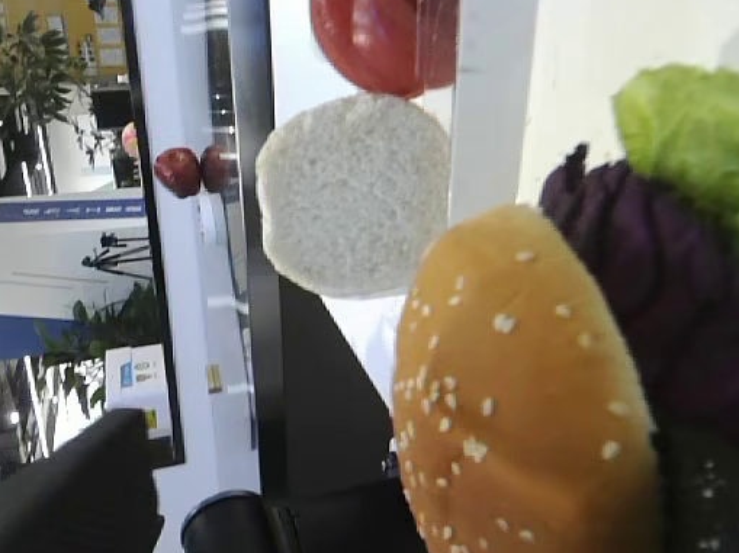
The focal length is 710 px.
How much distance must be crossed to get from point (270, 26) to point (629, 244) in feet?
1.994

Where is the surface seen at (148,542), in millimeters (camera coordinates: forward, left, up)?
(118, 36, -43)

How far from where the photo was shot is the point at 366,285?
0.302 meters

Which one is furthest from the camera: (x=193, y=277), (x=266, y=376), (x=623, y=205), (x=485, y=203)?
(x=193, y=277)

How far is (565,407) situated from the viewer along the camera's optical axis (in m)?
0.107

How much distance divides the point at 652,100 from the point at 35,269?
15.687 feet

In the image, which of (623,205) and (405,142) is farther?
(405,142)

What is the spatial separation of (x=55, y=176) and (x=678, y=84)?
5.365 meters

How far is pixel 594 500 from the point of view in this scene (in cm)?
10.3

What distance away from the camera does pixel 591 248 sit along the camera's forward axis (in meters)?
0.141

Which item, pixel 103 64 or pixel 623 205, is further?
pixel 103 64

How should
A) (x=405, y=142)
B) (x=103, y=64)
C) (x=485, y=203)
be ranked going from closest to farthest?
(x=485, y=203), (x=405, y=142), (x=103, y=64)

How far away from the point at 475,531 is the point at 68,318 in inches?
185.62

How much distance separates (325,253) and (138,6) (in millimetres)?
1256

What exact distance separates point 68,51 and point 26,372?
215.9 cm

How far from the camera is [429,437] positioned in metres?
0.125

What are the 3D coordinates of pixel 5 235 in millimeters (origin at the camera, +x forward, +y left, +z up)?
(4466, 2227, 250)

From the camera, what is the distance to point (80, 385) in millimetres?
4483

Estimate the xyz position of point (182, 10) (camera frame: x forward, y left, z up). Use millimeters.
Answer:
(1361, 354, 504)

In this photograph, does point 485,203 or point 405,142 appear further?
point 405,142

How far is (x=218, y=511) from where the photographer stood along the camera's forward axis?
0.482 meters

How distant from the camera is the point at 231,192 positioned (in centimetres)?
93.3

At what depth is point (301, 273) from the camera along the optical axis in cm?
29.7
